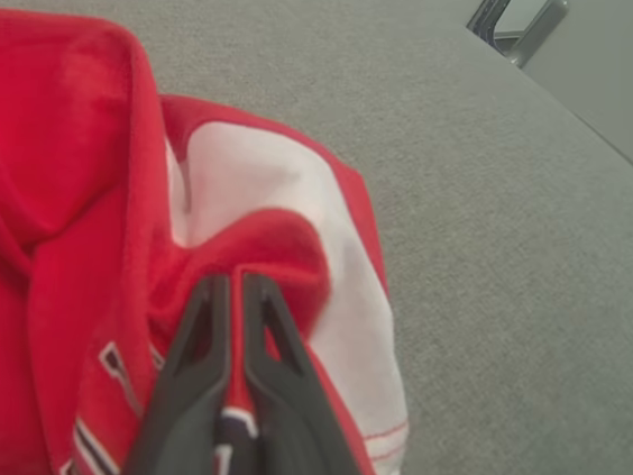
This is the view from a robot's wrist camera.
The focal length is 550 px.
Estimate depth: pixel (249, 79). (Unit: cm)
Around 24.4 centimeters.

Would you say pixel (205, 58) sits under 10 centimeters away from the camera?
no

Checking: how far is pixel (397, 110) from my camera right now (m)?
Its depth is about 0.293 meters.

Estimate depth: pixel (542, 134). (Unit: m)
It's 0.381 meters away.

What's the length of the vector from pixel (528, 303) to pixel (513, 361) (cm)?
Around 3.6 centimeters, point to point.

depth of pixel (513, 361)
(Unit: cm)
Maybe 22.2 centimeters.

